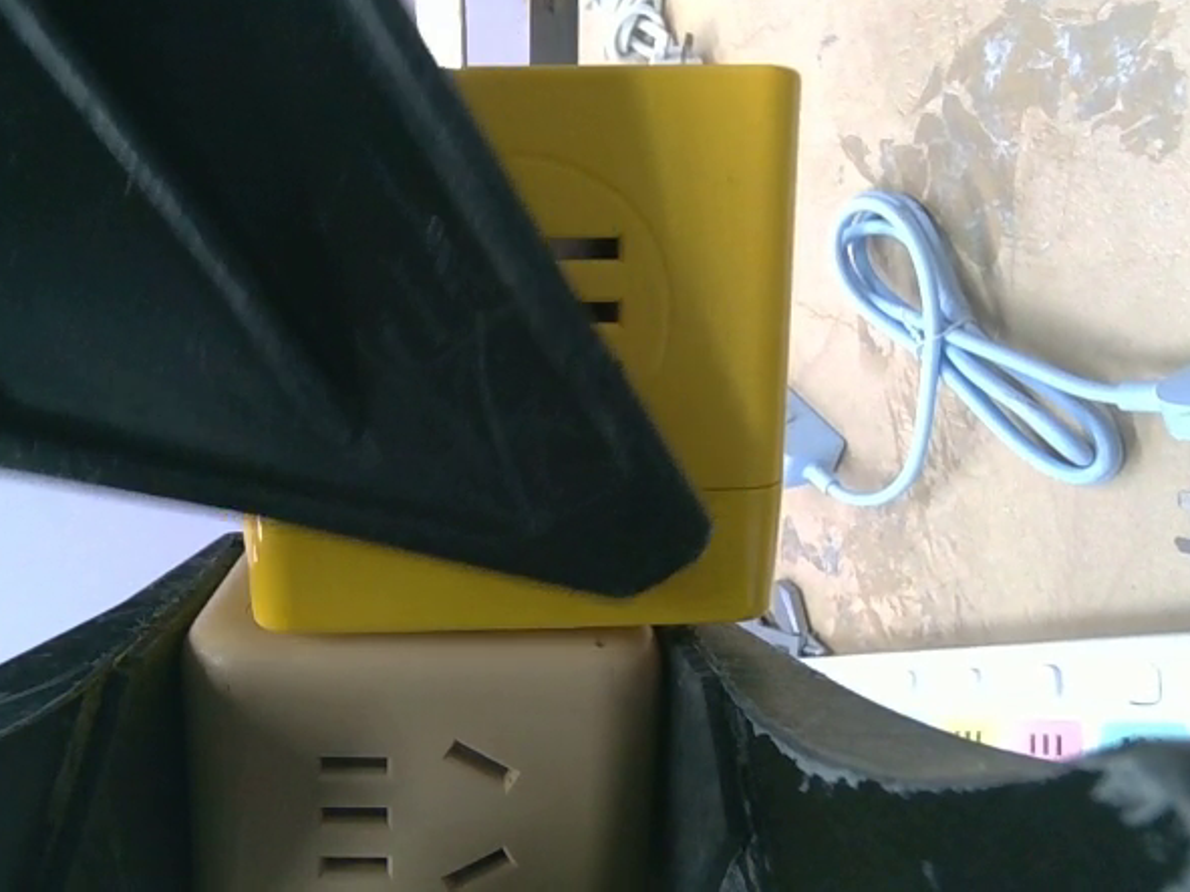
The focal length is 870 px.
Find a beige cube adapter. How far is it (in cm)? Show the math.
Location: (417, 760)
Opposite edges: (190, 726), (655, 726)
Apparent size = 655 - 190 = 465 px
Physical size ≈ 5.4 cm
Distance from the camera = focal length × physical size / apparent size = 870 × 5.4 / 465 = 10.1 cm
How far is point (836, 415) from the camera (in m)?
0.502
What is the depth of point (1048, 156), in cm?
35.7
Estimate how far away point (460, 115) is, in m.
0.070
